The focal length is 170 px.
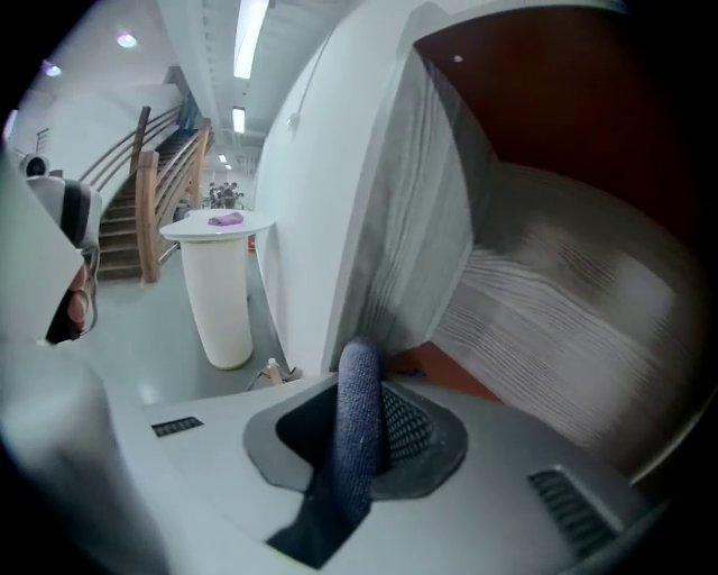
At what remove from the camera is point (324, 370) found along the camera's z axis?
4.48 inches

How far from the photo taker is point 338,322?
91 mm

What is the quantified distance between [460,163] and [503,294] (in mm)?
114

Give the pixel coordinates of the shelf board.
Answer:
(561,325)

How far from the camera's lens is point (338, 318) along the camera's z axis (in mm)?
91

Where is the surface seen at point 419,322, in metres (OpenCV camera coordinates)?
(0.053, 0.031, 0.147)

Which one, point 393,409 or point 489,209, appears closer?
point 393,409

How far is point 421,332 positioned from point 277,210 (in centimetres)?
110.1

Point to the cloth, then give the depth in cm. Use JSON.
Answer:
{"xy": [358, 393], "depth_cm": 8.0}

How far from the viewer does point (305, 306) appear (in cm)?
55.4

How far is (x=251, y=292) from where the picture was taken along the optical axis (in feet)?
4.703

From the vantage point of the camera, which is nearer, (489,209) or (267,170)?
(489,209)

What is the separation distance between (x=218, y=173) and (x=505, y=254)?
574.5cm

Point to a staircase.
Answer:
[146,203]

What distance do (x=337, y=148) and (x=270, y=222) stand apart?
623 millimetres

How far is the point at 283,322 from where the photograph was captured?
88.7cm

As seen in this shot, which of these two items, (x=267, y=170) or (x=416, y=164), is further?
(x=267, y=170)

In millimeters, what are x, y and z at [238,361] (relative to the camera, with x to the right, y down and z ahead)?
(-690, 413, 797)

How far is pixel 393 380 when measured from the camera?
91 mm

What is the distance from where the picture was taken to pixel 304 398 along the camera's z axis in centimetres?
7.0
